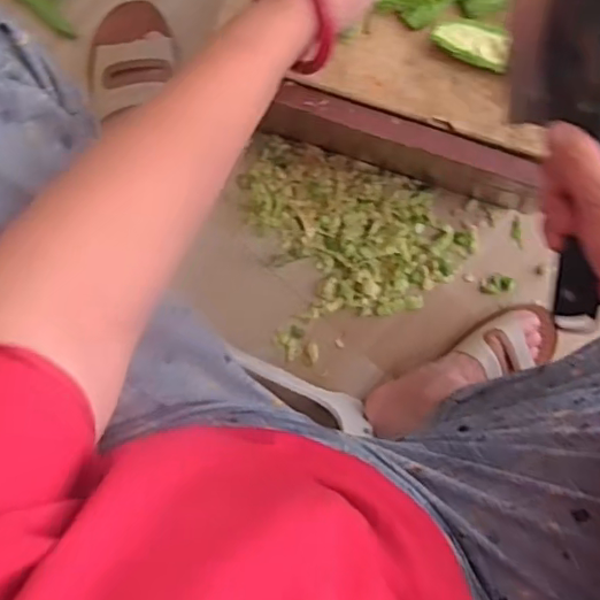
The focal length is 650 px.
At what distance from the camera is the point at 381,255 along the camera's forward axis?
2.420ft

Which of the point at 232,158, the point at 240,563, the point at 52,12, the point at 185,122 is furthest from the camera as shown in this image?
the point at 52,12

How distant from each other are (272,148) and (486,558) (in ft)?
1.478

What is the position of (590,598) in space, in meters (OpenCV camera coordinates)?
(0.179, 0.178, 0.422)

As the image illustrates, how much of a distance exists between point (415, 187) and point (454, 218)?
62mm

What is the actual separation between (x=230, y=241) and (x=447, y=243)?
0.253 metres

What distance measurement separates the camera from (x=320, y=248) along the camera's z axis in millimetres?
738

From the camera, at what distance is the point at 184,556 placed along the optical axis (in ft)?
0.800

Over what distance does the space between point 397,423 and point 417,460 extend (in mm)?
214

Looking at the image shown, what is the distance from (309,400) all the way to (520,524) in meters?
0.301

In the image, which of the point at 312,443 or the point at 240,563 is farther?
the point at 312,443

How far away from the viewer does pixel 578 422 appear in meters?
0.449

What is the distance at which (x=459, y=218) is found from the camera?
750 mm

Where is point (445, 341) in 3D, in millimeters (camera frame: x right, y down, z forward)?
(173, 44, 770)

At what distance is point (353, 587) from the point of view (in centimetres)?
28.9

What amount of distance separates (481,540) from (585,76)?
296 millimetres

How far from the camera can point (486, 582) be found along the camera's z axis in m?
0.444

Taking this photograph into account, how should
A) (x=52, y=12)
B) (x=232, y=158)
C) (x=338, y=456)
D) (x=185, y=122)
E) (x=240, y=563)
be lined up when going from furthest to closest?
(x=52, y=12), (x=338, y=456), (x=232, y=158), (x=185, y=122), (x=240, y=563)

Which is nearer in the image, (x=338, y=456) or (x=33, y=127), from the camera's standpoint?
(x=33, y=127)

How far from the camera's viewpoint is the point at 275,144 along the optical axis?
70.3 centimetres

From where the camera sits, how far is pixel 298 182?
715 mm

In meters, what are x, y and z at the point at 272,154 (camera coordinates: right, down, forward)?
(-0.029, -0.166, 0.707)

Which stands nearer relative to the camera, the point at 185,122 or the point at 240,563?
the point at 240,563
